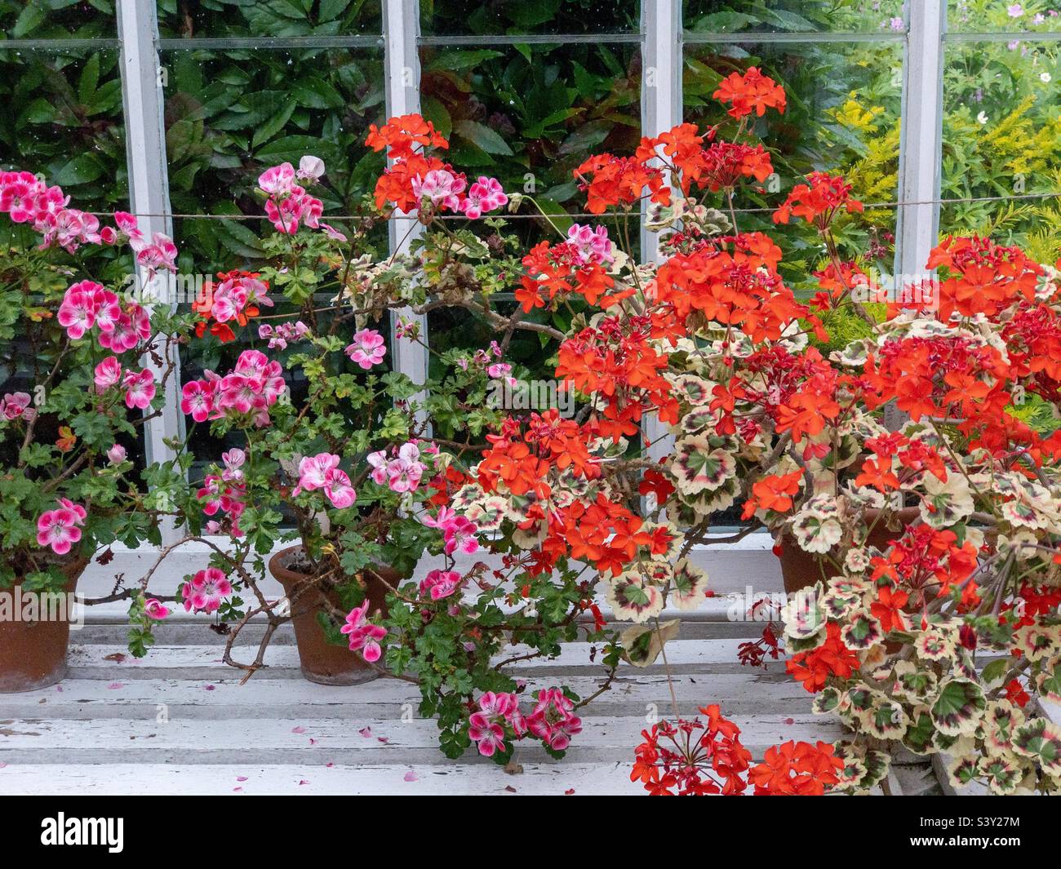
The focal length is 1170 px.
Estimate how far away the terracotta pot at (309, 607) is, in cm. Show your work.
Endpoints: (302, 549), (303, 675)
Real span ≈ 27.3 cm
Apparent span = √((303 - 302)² + (675 - 549)²) = 126 px
Distance from the camera = focal length · real span / apparent span = 1170 · 27.3 / 126 = 253.5 cm
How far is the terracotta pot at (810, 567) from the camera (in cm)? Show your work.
Endpoints: (774, 551), (918, 515)
Real span ≈ 31.7 cm
Apparent span = √((918 - 774)² + (551 - 515)²) = 148 px
Distance from the camera = focal length · real span / apparent span = 1170 · 31.7 / 148 = 250.6 cm
